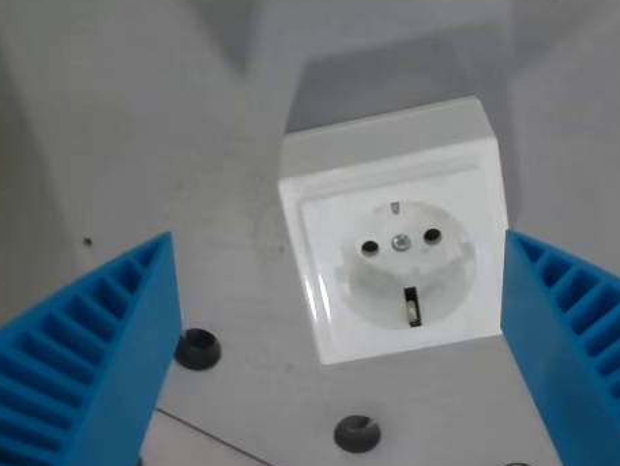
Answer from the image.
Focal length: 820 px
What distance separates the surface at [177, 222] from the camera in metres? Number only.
0.284
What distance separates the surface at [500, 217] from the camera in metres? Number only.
0.227
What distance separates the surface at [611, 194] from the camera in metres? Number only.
0.274
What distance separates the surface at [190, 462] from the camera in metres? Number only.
0.325
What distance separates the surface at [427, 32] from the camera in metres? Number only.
0.256
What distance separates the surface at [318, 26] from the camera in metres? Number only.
0.257
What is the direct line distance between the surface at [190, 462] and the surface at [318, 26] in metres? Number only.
0.176
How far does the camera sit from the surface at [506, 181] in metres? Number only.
0.274
